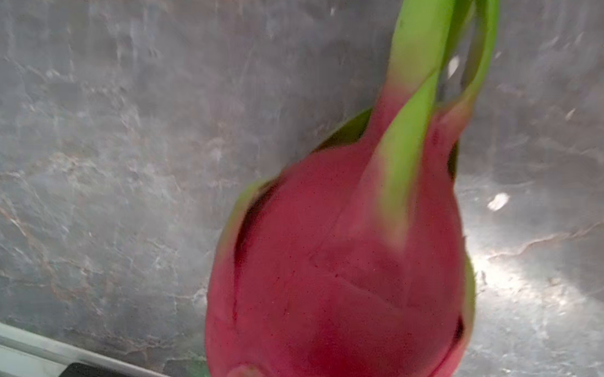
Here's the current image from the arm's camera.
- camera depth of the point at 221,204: 19.1 centimetres.
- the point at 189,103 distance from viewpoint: 17.9 centimetres.
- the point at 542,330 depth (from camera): 18.3 centimetres.
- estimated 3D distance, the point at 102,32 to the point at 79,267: 12.5 centimetres.
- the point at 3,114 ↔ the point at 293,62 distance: 15.7 centimetres.
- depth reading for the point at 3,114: 19.6 centimetres.
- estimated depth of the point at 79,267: 21.6 centimetres.
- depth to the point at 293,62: 16.6 centimetres.
